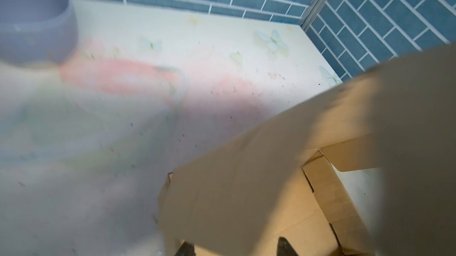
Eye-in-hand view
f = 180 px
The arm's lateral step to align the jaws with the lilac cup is 22.0 cm to the left.
